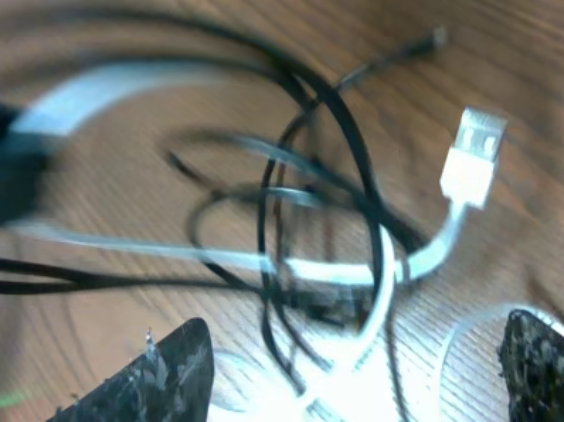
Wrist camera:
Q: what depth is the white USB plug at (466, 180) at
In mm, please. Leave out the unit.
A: 243
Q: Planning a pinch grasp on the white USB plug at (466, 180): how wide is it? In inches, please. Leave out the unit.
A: 1.0
